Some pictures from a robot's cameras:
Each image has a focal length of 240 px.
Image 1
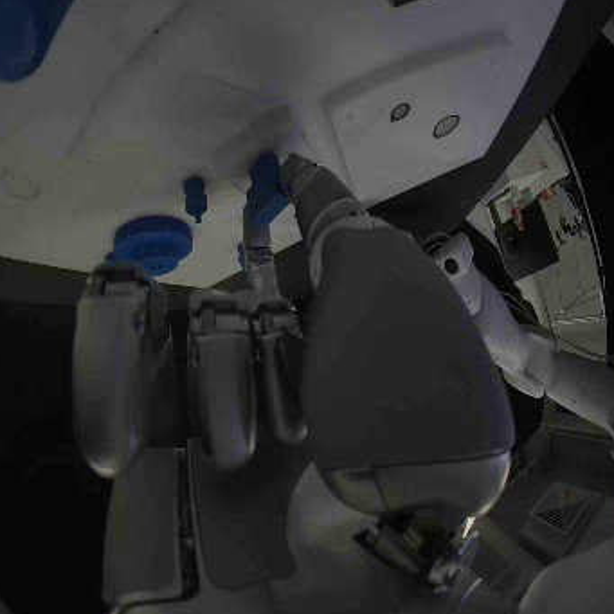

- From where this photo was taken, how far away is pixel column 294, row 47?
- about 7.5 centimetres
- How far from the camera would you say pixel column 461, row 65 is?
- about 8.6 centimetres
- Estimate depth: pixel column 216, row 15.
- about 5.4 centimetres
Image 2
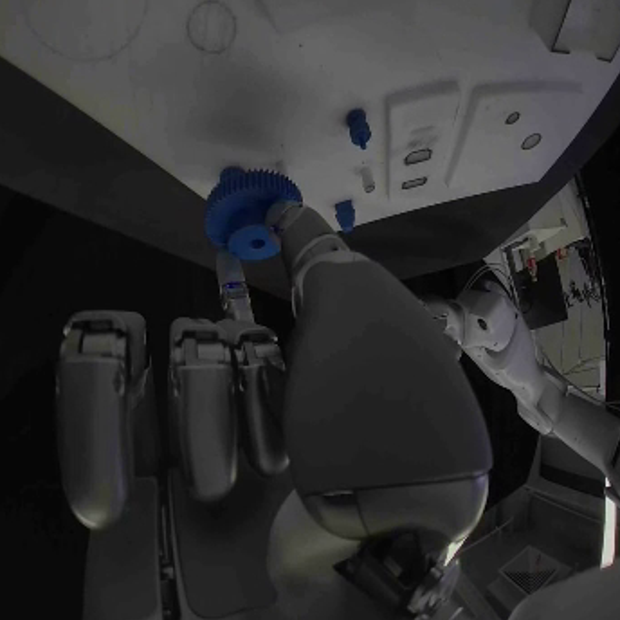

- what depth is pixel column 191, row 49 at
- about 8.1 centimetres
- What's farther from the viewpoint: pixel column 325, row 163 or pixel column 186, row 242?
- pixel column 186, row 242
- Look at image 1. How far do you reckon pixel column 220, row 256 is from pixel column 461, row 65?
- about 25.2 centimetres
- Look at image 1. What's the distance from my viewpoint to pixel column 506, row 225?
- about 132.1 centimetres
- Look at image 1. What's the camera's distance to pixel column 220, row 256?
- about 25.3 centimetres
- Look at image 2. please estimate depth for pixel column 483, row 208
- about 30.4 centimetres
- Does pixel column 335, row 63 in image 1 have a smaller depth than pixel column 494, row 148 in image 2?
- yes
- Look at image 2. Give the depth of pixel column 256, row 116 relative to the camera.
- about 13.1 centimetres
